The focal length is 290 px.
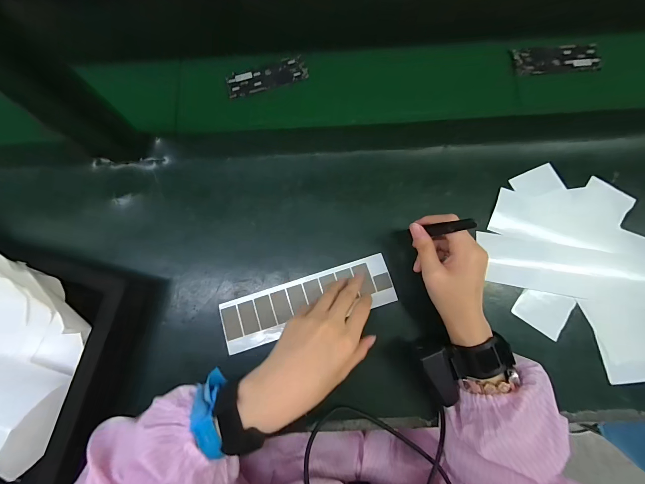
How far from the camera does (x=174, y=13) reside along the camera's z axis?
67.8 cm

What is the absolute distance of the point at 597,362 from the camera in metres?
0.341

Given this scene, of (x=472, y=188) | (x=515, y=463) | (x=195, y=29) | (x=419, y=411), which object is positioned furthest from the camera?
(x=195, y=29)

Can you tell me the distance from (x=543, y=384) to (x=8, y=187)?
703 mm

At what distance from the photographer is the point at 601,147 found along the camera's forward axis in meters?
0.396

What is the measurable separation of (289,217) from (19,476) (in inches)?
15.21

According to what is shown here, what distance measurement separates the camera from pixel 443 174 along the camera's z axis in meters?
0.391

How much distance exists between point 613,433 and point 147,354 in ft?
3.041

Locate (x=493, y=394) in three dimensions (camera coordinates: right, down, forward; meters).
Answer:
(0.171, 0.153, 0.289)

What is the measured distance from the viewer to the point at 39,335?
13.70 inches

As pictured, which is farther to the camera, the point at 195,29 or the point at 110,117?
the point at 195,29

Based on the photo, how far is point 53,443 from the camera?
11.87 inches

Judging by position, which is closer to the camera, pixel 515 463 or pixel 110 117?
pixel 515 463

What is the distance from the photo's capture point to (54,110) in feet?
0.989

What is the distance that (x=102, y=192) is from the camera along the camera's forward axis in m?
0.400

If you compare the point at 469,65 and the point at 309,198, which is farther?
the point at 469,65

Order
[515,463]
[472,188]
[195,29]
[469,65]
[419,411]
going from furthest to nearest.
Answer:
[195,29]
[469,65]
[472,188]
[419,411]
[515,463]

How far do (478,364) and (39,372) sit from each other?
1.673 ft

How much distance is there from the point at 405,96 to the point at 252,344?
1.348 ft

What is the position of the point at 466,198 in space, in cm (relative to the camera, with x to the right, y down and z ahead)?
(19.1, -5.8, 38.4)

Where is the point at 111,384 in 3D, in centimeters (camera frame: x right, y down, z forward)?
(-23.8, 16.1, 32.7)

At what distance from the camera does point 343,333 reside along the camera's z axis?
278 millimetres

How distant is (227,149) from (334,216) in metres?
0.181
